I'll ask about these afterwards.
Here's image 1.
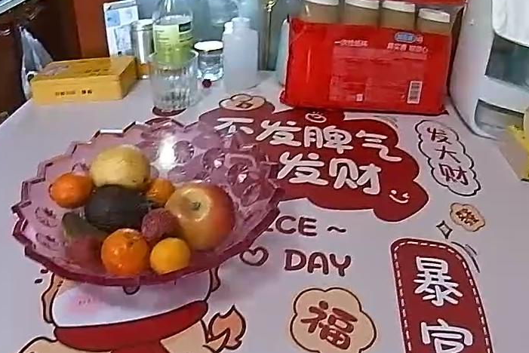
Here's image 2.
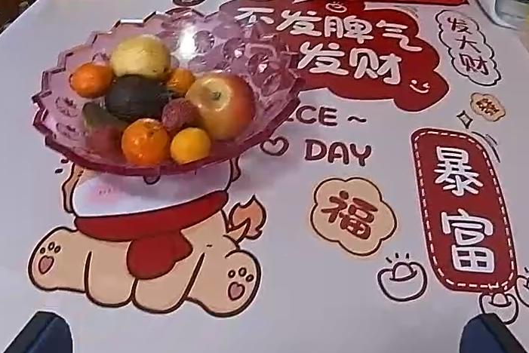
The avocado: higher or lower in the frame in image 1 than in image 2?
lower

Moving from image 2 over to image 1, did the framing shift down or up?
up

